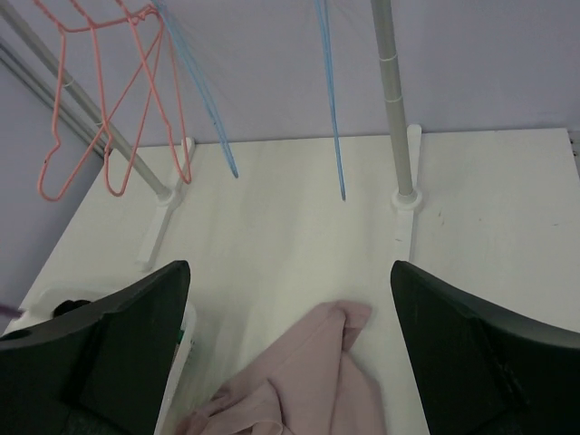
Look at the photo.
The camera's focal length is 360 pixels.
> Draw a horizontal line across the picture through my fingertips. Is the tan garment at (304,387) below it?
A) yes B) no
A
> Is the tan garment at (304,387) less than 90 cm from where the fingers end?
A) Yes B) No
A
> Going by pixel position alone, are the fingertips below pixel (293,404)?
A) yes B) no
B
